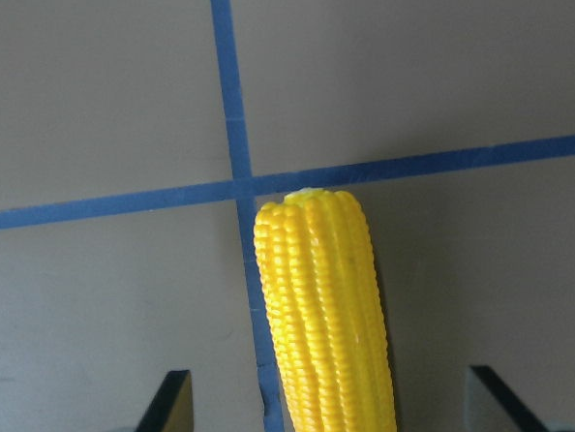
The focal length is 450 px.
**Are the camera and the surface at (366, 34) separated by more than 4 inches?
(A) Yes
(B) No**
A

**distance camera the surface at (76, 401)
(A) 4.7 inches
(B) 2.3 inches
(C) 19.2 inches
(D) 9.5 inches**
D

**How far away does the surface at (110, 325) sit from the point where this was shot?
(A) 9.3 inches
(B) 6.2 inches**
A

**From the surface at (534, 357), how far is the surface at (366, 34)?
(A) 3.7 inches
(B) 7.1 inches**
B

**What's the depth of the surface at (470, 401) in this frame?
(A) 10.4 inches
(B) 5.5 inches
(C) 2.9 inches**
B

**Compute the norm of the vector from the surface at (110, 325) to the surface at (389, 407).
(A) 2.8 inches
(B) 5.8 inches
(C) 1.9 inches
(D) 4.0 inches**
B

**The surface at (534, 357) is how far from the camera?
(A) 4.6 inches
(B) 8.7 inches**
B

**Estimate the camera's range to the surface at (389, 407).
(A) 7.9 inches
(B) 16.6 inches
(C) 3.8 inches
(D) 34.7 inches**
A

